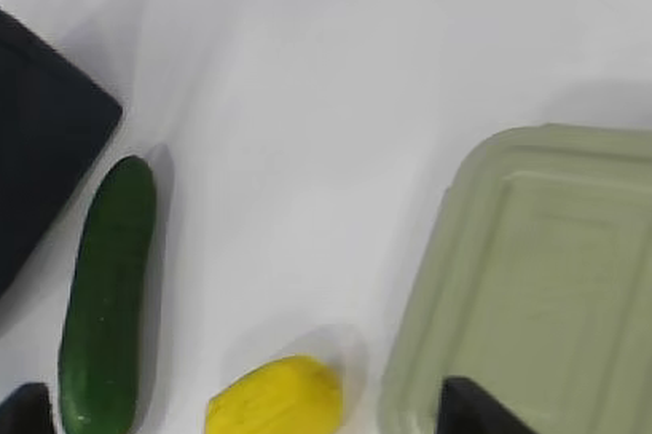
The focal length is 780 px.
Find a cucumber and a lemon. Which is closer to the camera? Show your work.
Cucumber: at (109, 307), depth: about 43.2 cm
Lemon: at (273, 414), depth: about 34.4 cm
Compare the depths: 34.4 < 43.2
Answer: lemon
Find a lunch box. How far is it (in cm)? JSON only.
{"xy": [569, 299], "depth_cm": 26.6}
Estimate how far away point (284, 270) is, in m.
0.411
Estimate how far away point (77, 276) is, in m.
0.440
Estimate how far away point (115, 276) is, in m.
0.439
